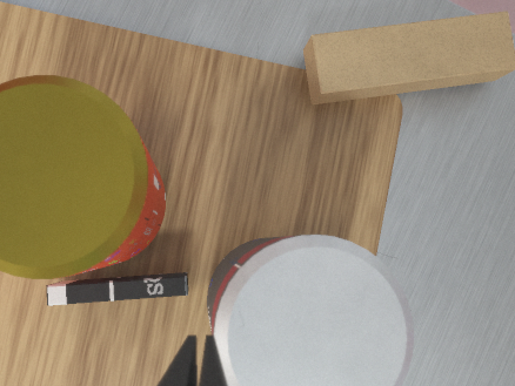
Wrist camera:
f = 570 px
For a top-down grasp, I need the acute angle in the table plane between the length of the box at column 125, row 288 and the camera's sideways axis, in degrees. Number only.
4
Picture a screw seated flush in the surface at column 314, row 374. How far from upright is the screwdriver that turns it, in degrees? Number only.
0
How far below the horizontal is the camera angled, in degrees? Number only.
82
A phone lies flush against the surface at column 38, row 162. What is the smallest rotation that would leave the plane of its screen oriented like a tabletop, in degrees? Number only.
0
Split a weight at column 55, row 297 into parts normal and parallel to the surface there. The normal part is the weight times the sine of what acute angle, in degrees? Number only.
88
